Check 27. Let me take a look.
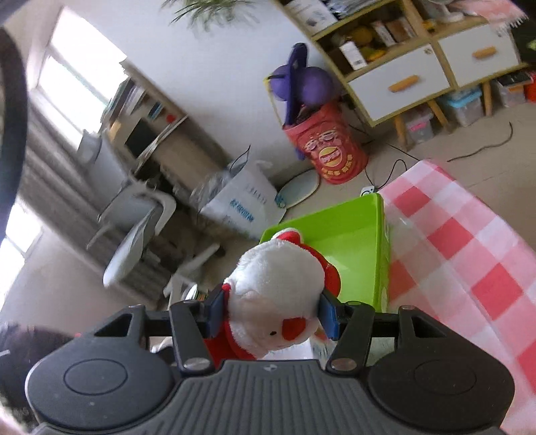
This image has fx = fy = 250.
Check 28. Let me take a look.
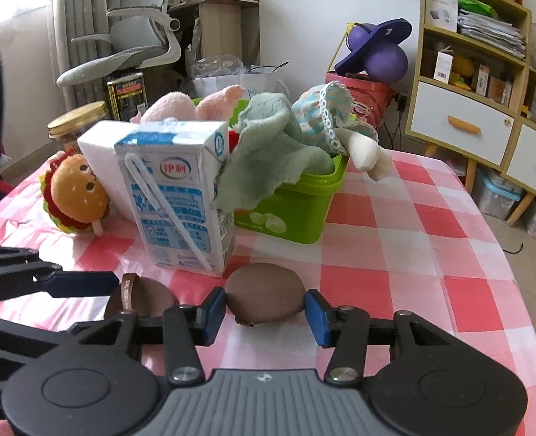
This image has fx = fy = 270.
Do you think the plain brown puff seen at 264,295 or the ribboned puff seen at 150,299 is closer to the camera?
Should be the plain brown puff.
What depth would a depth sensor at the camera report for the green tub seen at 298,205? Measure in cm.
The green tub seen at 298,205 sits about 20.1 cm away.
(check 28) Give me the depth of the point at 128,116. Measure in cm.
Somewhere near 31.3 cm.
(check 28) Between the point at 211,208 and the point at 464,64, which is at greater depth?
The point at 464,64, I'd say.
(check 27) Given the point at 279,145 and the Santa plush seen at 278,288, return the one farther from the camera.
I'd go with the point at 279,145.
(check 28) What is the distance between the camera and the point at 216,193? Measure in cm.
About 15.6 cm from the camera.
